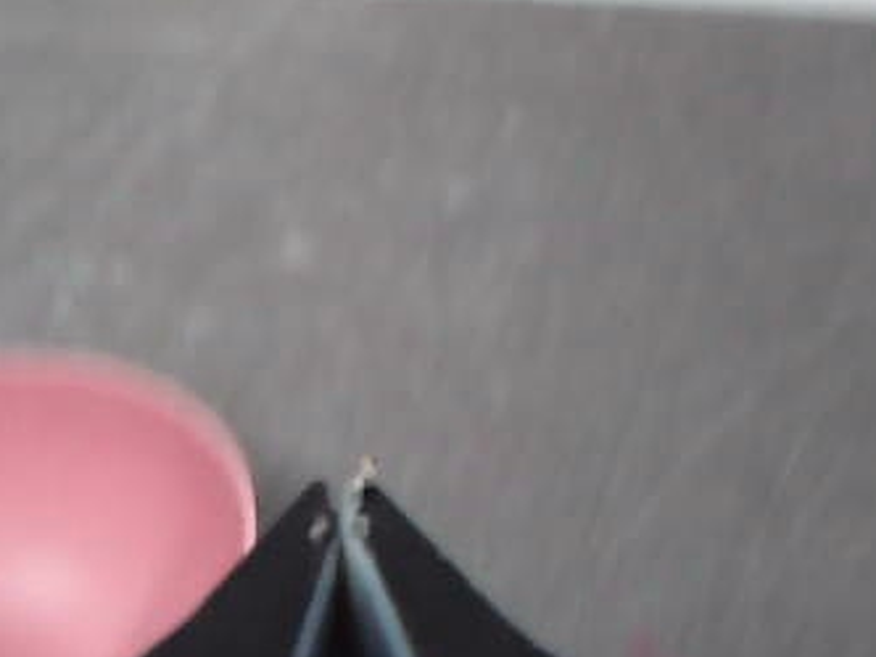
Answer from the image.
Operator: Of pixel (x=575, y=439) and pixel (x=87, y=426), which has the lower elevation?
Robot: pixel (x=575, y=439)
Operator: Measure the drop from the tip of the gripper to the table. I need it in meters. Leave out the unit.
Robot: 0.185
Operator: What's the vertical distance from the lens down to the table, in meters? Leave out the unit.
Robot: 0.282
